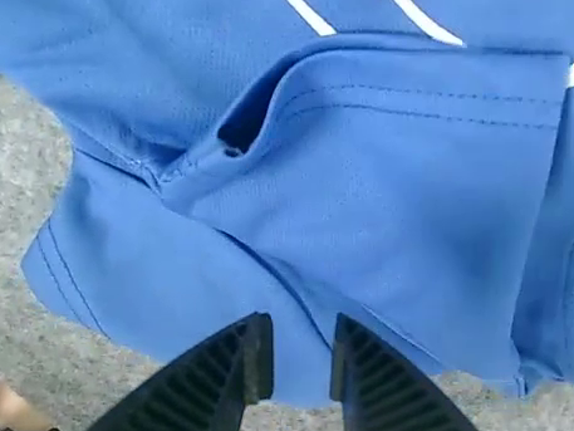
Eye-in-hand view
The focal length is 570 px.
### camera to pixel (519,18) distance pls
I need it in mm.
approx. 155mm

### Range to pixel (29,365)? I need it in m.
approx. 0.237m

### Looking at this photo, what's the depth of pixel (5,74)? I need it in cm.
approx. 17.4cm

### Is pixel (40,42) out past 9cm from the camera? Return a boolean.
true

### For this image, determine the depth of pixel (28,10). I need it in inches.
approx. 6.6in

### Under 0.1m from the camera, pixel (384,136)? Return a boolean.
false

